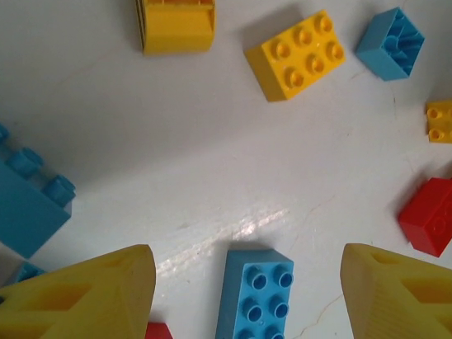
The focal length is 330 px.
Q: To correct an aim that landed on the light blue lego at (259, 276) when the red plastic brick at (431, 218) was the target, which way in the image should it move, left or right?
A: right
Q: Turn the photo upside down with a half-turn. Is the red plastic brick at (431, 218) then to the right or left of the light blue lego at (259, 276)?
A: left
